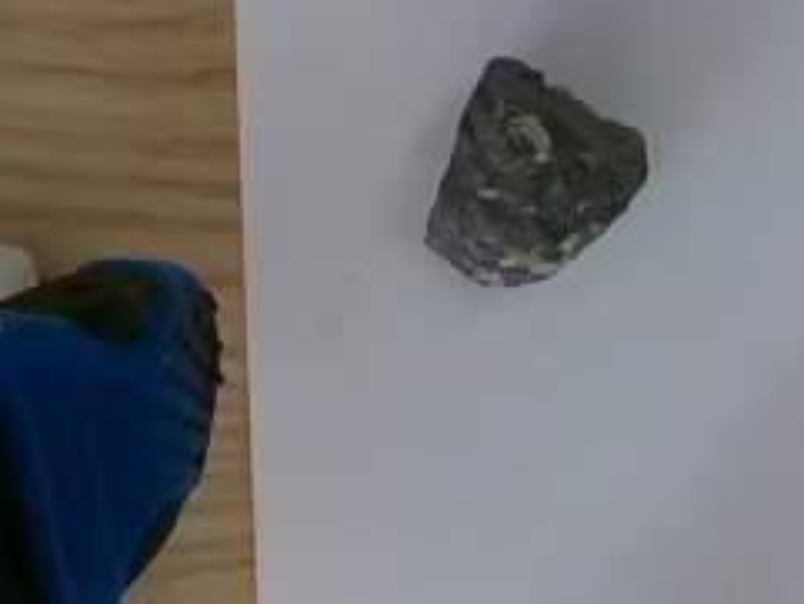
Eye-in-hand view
### How much is the width of the smaller dark mineral located at (545,171)?
0.019 metres.

### Say the depth of the smaller dark mineral located at (545,171).
[a] 0.137 metres [b] 0.237 metres
[a]

